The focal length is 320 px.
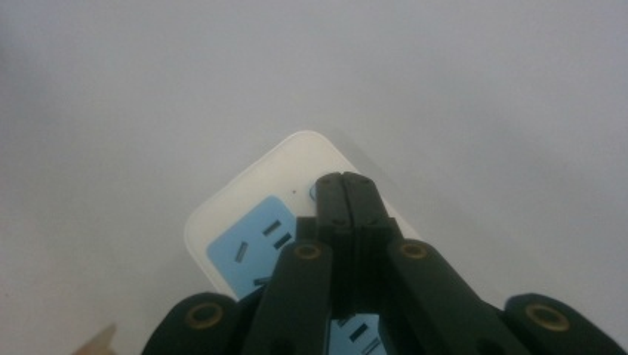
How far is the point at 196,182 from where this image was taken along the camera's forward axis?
0.16 m

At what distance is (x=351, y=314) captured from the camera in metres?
0.08

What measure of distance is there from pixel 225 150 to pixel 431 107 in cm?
10.8

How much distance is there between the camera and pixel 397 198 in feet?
0.51

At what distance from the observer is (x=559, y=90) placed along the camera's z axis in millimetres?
169

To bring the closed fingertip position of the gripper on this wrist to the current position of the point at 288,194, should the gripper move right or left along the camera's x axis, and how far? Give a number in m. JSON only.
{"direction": "left", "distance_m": 0.019}

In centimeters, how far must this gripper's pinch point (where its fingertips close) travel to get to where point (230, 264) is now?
4.7

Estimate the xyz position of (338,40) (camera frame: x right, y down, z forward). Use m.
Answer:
(0.014, -0.076, 0.177)

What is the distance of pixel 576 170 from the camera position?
15.8cm

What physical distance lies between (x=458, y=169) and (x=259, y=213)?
10.0cm

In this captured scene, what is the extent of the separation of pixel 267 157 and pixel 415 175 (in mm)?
74

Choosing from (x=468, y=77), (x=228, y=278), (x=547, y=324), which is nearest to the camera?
(x=547, y=324)

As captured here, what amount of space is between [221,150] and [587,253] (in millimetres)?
181

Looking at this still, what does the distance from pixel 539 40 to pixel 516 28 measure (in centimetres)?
1.4

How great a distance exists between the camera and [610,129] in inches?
6.45

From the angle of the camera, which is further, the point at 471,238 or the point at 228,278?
the point at 471,238

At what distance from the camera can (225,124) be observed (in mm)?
164

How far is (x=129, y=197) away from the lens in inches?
6.10

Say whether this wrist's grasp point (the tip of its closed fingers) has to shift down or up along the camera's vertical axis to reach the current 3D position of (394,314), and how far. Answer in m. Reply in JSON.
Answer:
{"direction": "down", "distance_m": 0.022}

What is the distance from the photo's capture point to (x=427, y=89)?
0.17 m

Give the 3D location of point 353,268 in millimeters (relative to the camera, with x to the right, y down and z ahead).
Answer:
(10, 23, 82)

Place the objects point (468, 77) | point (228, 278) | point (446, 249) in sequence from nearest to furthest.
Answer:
point (228, 278) < point (446, 249) < point (468, 77)

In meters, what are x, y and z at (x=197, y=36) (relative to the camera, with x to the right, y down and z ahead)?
(-0.064, -0.079, 0.178)

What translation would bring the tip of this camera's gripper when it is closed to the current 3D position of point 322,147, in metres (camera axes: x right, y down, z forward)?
(-0.005, -0.021, 0.021)

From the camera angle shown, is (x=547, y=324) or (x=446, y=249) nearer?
(x=547, y=324)

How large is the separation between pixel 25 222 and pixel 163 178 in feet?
0.22

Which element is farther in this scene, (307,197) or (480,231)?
(480,231)
